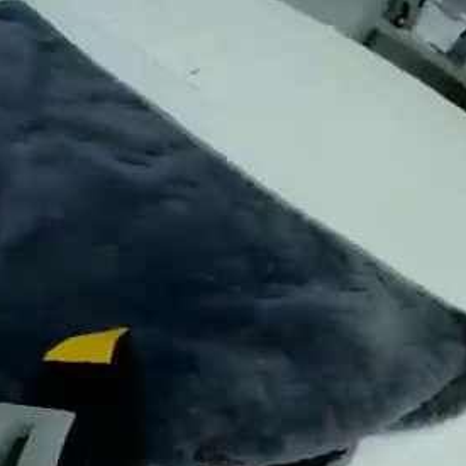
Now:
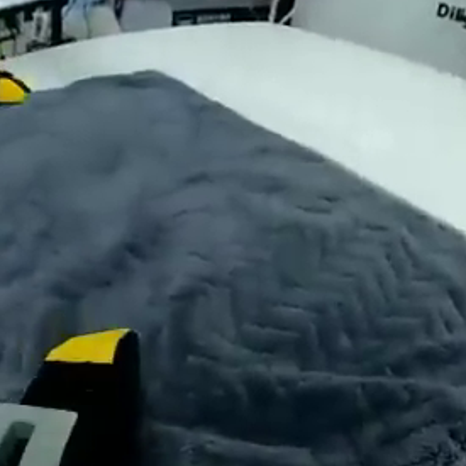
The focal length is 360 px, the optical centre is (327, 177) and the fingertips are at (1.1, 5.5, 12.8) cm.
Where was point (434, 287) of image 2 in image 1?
[234, 249]
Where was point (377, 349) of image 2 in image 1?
[174, 309]
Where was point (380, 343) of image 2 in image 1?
[178, 303]
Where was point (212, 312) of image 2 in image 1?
[36, 265]
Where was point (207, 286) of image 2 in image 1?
[33, 239]
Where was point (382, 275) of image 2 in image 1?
[187, 234]
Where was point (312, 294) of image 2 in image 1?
[122, 249]
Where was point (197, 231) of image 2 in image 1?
[28, 182]
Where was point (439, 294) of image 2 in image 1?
[238, 256]
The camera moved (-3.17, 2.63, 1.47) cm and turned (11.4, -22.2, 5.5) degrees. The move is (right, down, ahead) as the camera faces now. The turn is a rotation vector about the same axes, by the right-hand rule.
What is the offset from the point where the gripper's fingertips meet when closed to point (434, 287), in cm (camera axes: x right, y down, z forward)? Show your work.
Match in image 1: (234, 249)
Lens distortion: too large to triangulate
Depth ~ 20.8 cm
Right of the camera ~ 6.6 cm
Down from the camera ~ 6.7 cm
From the fingertips = (right, down, depth) - fingertips = (6.6, 6.7, 20.8) - (1.1, 5.5, 12.8) = (5.5, 1.2, 8.0) cm
Between the fingers? no
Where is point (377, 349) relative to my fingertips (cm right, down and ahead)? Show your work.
Match in image 1: (174, 309)
Lens distortion: too large to triangulate
Depth ~ 16.4 cm
Right of the camera ~ 2.5 cm
Down from the camera ~ 8.6 cm
From the fingertips = (right, down, depth) - fingertips = (2.5, 8.6, 16.4) - (1.1, 5.5, 12.8) = (1.4, 3.1, 3.6) cm
Between the fingers? no
